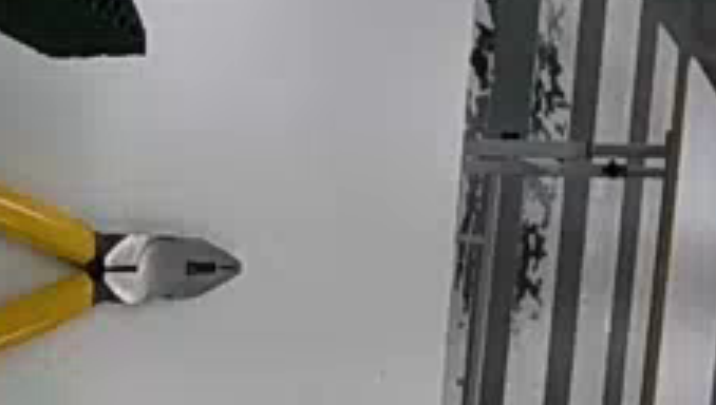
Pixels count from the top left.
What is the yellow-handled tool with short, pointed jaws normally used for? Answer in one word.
Cutting

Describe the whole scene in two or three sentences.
A hand tool with yellow handles and a metal head lies on a plain pale grey surface, pointing right. On the right is a striped grey structure with dark, worn-looking patches and thin crossbars. A dark object pokes in at the top left corner.

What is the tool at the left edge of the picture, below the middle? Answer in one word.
Pliers

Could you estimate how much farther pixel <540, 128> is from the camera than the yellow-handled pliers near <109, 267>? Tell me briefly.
By about 7.4 ft.

